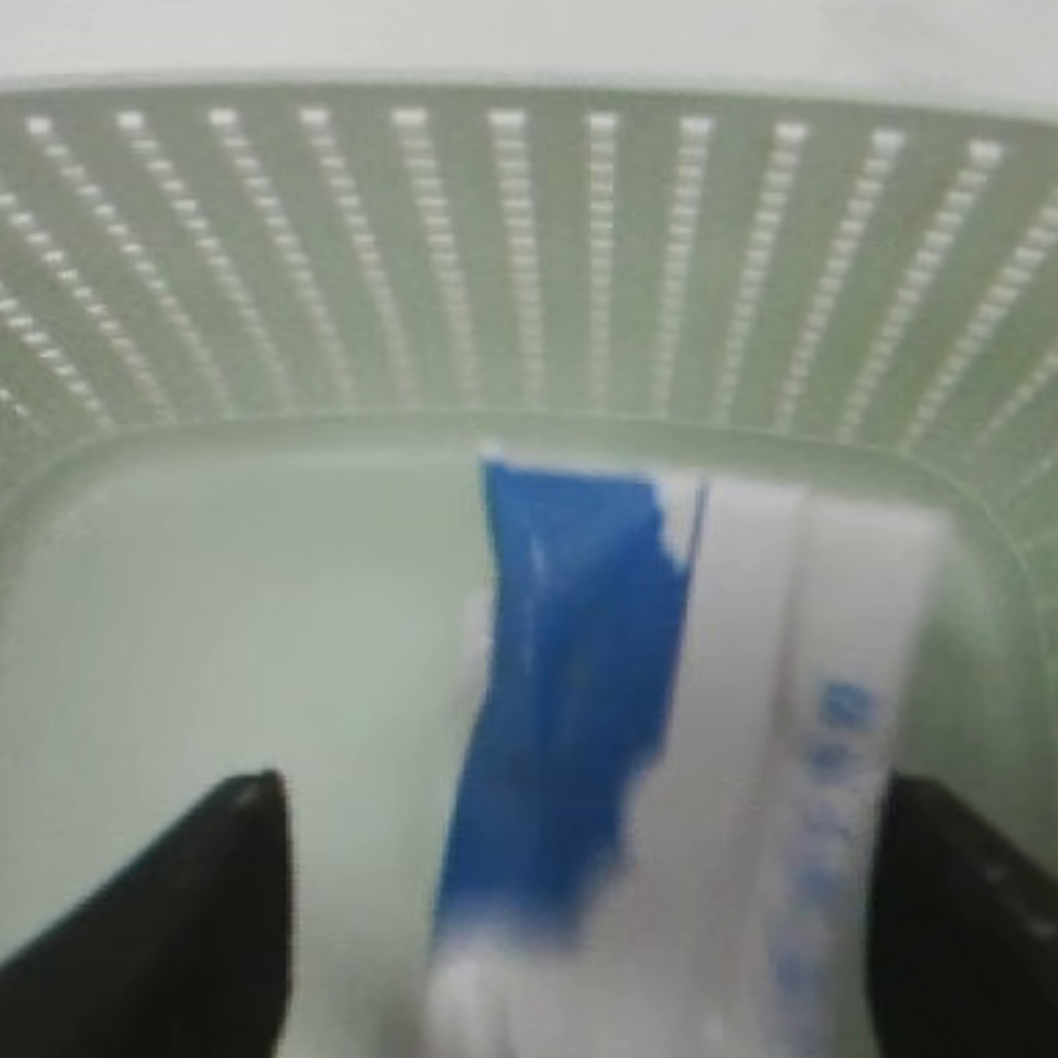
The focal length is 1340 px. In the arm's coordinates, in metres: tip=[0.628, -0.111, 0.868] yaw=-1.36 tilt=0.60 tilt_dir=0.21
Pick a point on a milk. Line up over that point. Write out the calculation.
Milk: at (685, 776)
Where the gripper would land: (568, 871)
Error right in the picture ≈ 0.018 m
Error up in the picture ≈ 0.014 m
Picture right, in the arm's axes = (cos(yaw), sin(yaw)) = (cos(-1.36), sin(-1.36)) = (0.209, -0.978)
Picture up, in the arm's axes = (-sin(yaw), cos(yaw)) = (0.978, 0.209)
Move = error right · picture right + error up · picture up = 0.018 · (0.209, -0.978) + 0.014 · (0.978, 0.209) = (0.017, -0.015) m
New position = tip + move = (0.628, -0.111) + (0.017, -0.015) = (0.645, -0.126) m
Distance to move = √(0.017² + (-0.015)²) = 0.023 m
Lined up already (within 0.02 m)? 0.023 ≥ 0.02, so no
